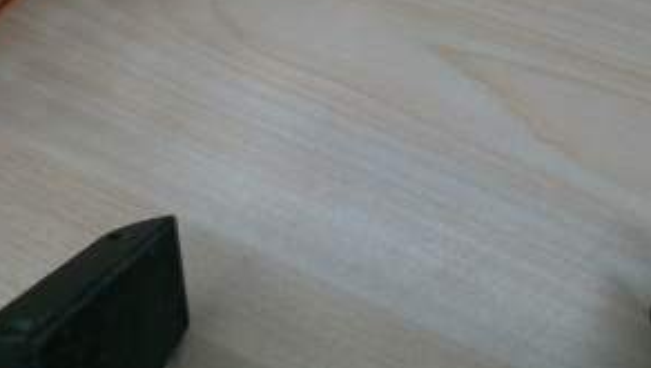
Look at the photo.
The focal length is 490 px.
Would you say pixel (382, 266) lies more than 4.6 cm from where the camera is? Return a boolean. True
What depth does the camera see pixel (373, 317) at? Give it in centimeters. That's 9.9 cm.
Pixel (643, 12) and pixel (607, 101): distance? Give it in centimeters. approx 3.6 cm
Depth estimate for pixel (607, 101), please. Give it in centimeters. Looks like 11.8 cm.
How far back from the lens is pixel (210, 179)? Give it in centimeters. 11.9 cm, roughly.
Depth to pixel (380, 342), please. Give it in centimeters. Its depth is about 9.6 cm.
